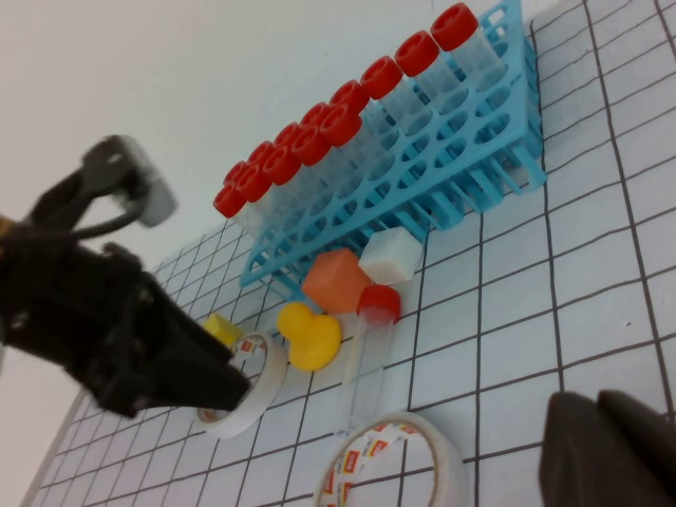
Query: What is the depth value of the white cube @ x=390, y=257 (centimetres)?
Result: Around 42.8 centimetres.
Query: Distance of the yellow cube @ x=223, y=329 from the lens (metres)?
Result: It's roughly 0.542 metres from the lens.
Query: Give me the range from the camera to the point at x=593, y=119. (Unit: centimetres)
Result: The point at x=593, y=119 sits about 41.0 centimetres away.
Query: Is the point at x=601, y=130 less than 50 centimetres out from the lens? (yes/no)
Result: Yes.
